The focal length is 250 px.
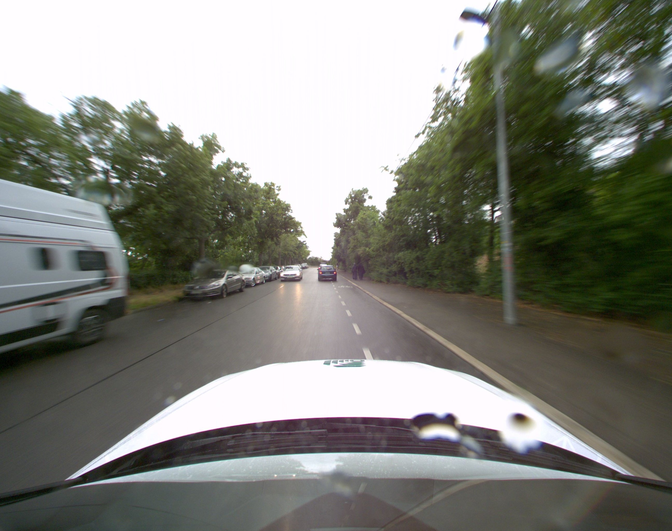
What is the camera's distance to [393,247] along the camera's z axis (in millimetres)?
18912

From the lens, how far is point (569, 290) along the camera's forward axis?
723 centimetres

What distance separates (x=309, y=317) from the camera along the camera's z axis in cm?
721

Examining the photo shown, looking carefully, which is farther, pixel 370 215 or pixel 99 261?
pixel 370 215

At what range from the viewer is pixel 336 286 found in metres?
17.1

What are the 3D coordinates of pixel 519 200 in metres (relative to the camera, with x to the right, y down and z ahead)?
(4.73, -1.67, 6.65)

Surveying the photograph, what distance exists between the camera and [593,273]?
6654mm

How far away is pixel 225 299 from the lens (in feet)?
38.1

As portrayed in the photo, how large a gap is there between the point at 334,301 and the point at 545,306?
23.5ft

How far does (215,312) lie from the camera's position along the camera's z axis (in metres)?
8.25

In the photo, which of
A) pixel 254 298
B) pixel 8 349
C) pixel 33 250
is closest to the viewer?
pixel 8 349

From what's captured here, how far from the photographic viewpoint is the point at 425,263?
14.9m

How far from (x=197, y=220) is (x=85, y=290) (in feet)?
34.3

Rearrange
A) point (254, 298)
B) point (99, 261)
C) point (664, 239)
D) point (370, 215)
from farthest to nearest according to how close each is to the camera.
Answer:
point (370, 215) > point (254, 298) > point (664, 239) > point (99, 261)

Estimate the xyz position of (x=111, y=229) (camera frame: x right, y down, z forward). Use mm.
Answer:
(-5472, -804, 6007)

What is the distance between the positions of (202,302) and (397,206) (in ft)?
40.8

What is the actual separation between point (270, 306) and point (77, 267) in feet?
17.4

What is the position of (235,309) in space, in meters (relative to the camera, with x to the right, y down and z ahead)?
(-3.66, 1.57, 8.74)

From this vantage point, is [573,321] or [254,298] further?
[254,298]

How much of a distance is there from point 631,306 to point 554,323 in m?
1.77

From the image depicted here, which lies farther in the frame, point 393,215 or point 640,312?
point 393,215

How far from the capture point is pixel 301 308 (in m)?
8.84

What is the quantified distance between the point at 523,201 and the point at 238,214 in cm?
1634
